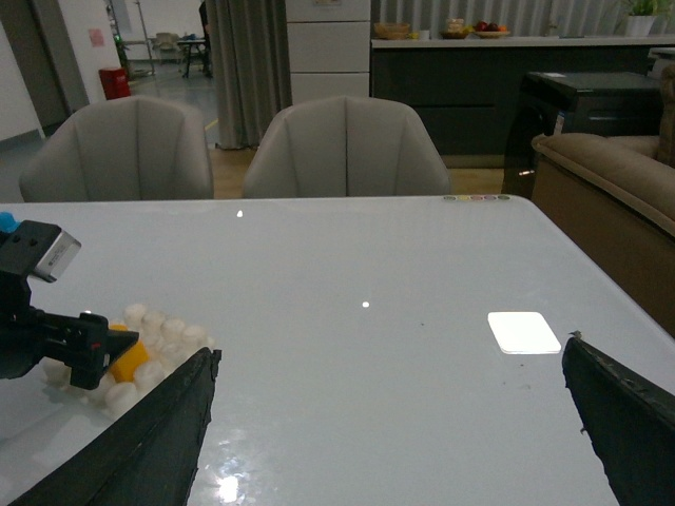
I want the one farther from the camera, the yellow block @ (x=129, y=358) or the spot at (x=463, y=354). Answer: spot at (x=463, y=354)
Figure out whether the spot at (x=658, y=447) or the spot at (x=512, y=200) is nearer the camera. Answer: spot at (x=658, y=447)
Estimate how far from the lens the spot at (x=290, y=324) is. I need it in cm. Leave out the unit. Answer: 52.9
Estimate the camera's range to the spot at (x=273, y=479). I need it in cm. Leave out the unit. Answer: 35.0
Depth reading at the spot at (x=287, y=364)? I need it in cm. Leave out the unit. Answer: 46.7
